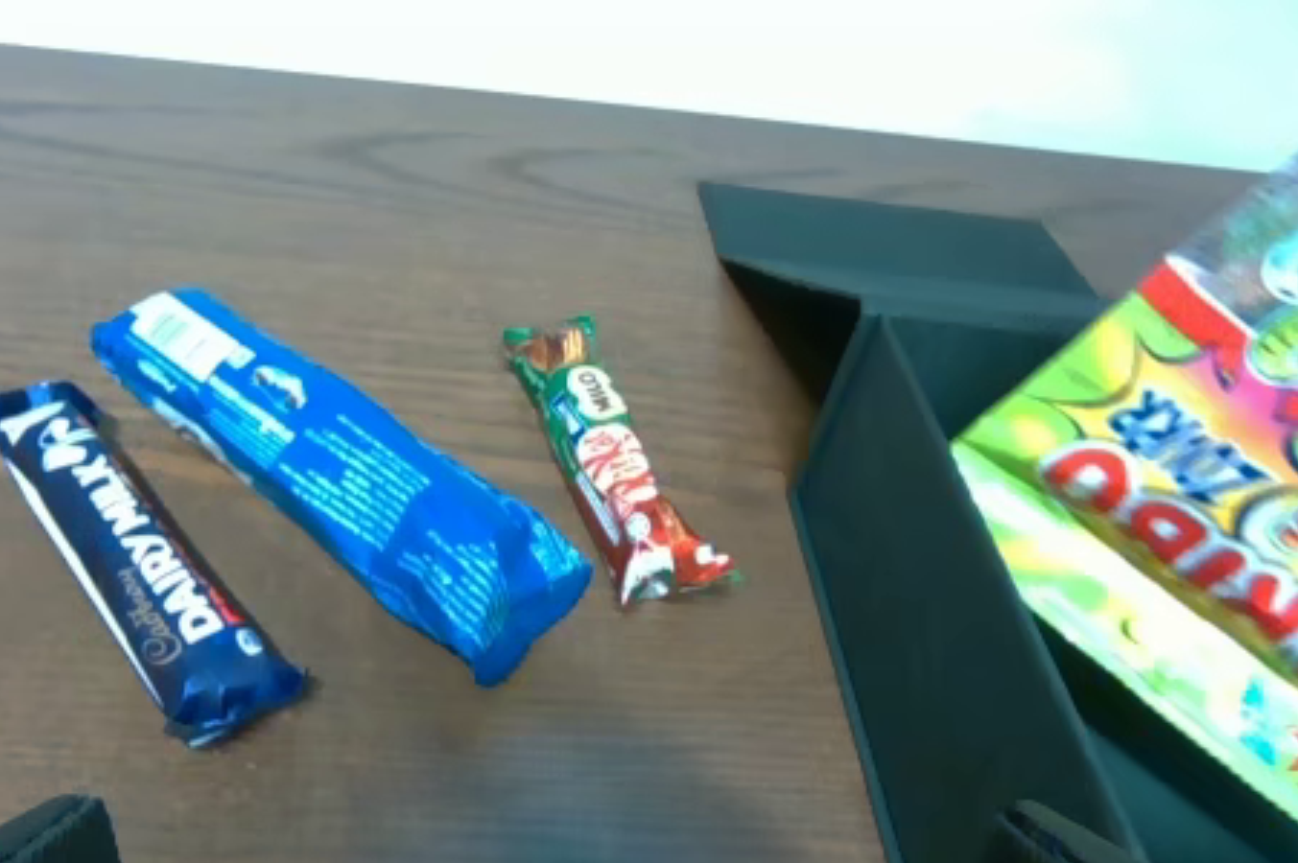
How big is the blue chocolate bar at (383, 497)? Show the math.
Actual size ≈ 16.8 cm
Endpoints: (141, 302), (547, 629)
Size in the image = √((547 - 141)² + (629 - 302)²) = 521 px
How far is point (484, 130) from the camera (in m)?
0.52
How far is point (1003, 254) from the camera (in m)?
0.49
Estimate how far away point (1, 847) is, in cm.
7.9
